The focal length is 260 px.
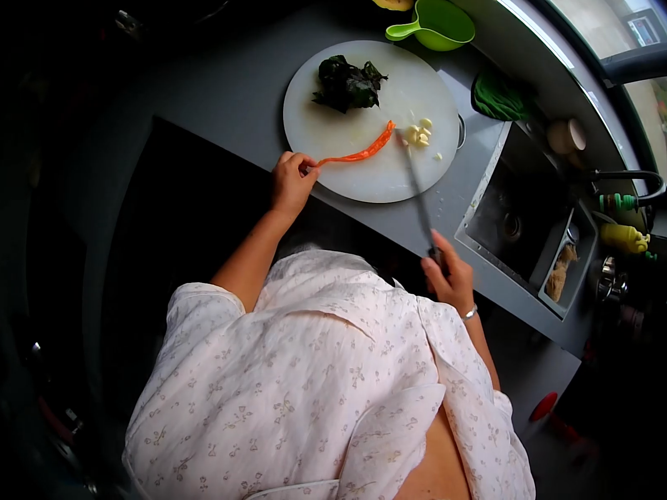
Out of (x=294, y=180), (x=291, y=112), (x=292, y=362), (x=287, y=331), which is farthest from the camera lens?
(x=291, y=112)

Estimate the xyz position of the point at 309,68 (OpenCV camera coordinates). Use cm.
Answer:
(-5.4, -37.6, 43.7)

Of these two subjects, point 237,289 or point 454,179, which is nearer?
point 237,289

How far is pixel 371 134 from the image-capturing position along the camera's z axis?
0.461 metres

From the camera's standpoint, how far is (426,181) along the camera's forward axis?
49.7 cm

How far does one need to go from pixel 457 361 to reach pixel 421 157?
0.402 m

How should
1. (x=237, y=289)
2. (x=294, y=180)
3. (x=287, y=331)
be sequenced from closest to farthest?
(x=287, y=331) → (x=237, y=289) → (x=294, y=180)

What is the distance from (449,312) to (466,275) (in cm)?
7.4

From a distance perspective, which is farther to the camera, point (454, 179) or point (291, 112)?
point (454, 179)

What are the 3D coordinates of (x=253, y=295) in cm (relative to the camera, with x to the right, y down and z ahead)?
(-12.1, 6.9, 37.4)

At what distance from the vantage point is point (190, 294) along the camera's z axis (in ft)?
0.902

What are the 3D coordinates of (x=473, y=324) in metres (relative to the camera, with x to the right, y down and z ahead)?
(0.229, 0.124, 0.366)

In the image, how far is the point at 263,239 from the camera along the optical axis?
1.232 feet

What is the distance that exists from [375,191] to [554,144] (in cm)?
59.3

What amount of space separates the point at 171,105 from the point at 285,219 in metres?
0.431

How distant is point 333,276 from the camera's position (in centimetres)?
37.2

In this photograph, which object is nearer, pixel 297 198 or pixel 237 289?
pixel 237 289

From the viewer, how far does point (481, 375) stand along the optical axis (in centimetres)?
21.9

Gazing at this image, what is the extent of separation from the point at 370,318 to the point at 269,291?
0.213 meters

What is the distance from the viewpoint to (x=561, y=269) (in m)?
0.650

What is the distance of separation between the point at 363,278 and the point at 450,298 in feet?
0.465

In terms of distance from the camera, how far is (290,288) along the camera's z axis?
36.2 centimetres

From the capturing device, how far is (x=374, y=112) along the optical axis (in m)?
0.450
